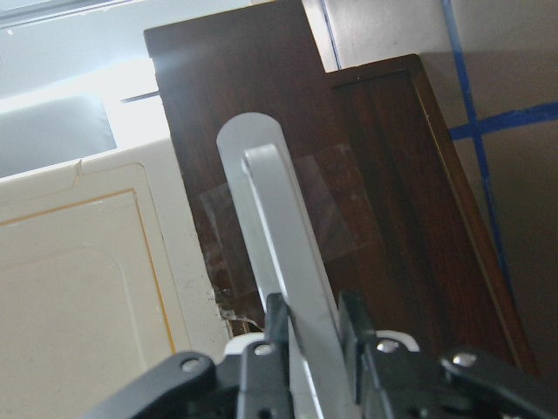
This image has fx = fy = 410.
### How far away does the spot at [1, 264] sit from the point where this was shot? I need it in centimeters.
28.6

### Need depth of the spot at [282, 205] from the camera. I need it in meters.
0.151

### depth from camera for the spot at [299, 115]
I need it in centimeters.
19.8

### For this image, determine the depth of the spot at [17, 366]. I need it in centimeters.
27.8

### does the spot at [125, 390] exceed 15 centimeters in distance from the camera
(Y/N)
N

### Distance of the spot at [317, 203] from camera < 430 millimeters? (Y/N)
Y

